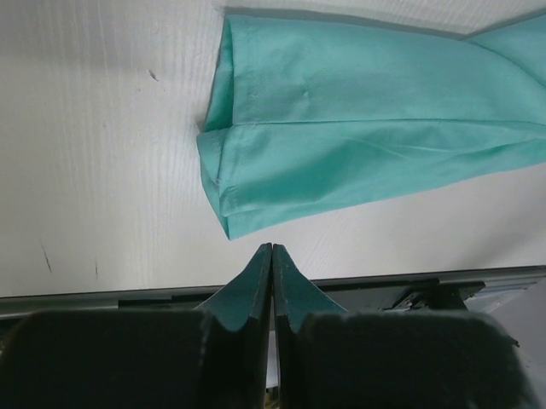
1. How much distance separates the camera from the spot at pixel [332, 218]?
1: 127 mm
2: 216 mm
3: 368 mm
3
2. Depth estimate for the spot at pixel [177, 181], please.
1: 276 mm
2: 143 mm
1
3. what is distance between the spot at pixel [188, 230] and the spot at pixel [508, 123]
1: 294 mm
2: 196 mm
1
4. Assess if the spot at pixel [188, 230] is at a larger distance from the camera than the spot at pixel [147, 136].
1: Yes
2: No
1
5. Can you estimate how far the spot at pixel [342, 203] is from the spot at pixel [147, 136]?
1: 125 mm
2: 190 mm
2
